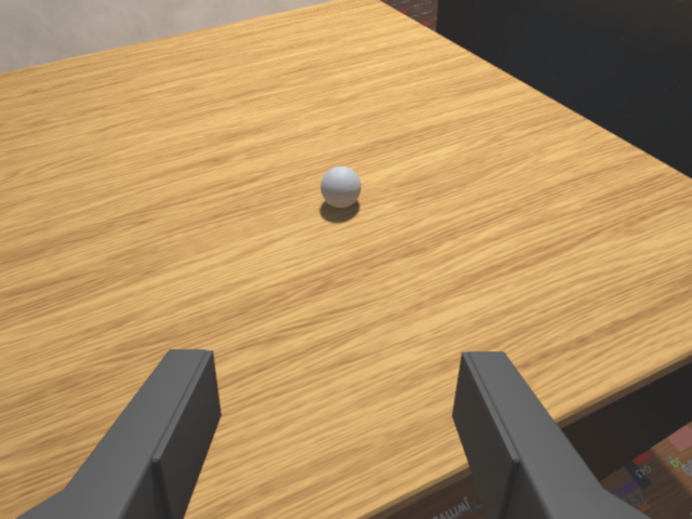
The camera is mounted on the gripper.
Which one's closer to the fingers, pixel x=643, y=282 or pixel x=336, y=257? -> pixel x=336, y=257
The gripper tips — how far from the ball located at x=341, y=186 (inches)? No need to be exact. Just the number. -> 11
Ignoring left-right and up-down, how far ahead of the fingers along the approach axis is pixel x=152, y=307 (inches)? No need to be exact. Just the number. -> 8
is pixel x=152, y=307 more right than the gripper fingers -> No
